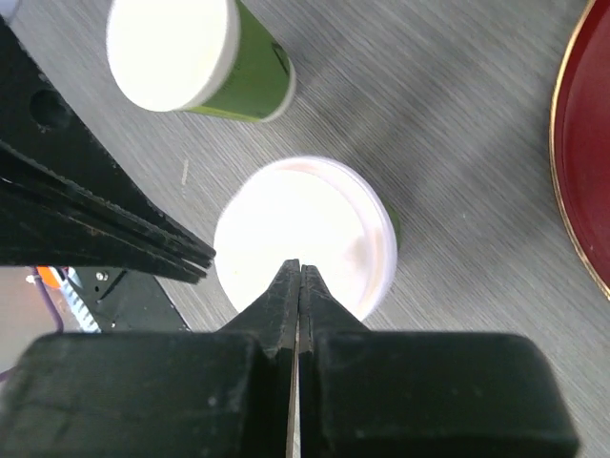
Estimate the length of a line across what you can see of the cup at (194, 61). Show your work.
True size ≈ 12.1 cm
Edge pixels: (109, 61), (290, 61)
Size in pixels = 290 - 109 = 181 px
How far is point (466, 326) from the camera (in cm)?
25.3
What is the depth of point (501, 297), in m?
0.243
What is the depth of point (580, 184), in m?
0.216
